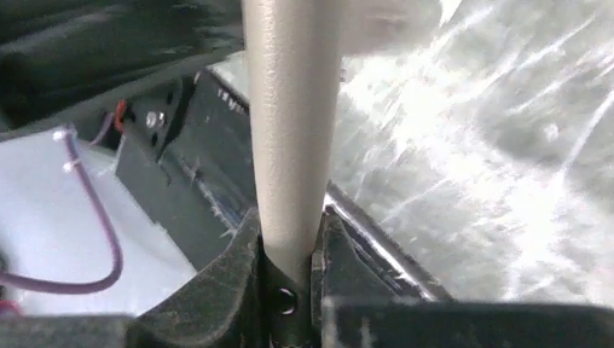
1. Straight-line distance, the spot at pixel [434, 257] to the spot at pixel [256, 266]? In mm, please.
In the real scene, the spot at pixel [434, 257] and the spot at pixel [256, 266] are separated by 163 millimetres, point to point.
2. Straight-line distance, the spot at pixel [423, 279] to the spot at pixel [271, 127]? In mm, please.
In the real scene, the spot at pixel [423, 279] and the spot at pixel [271, 127] are separated by 177 millimetres, point to point.
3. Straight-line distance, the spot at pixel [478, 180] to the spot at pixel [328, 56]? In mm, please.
In the real scene, the spot at pixel [478, 180] and the spot at pixel [328, 56] are separated by 156 millimetres, point to point.
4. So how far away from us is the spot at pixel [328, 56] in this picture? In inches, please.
In this image, the depth of the spot at pixel [328, 56] is roughly 4 inches.
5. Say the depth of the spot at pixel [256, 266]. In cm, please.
Measured from the camera, the spot at pixel [256, 266] is 10 centimetres away.
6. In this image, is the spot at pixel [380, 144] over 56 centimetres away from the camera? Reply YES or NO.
NO
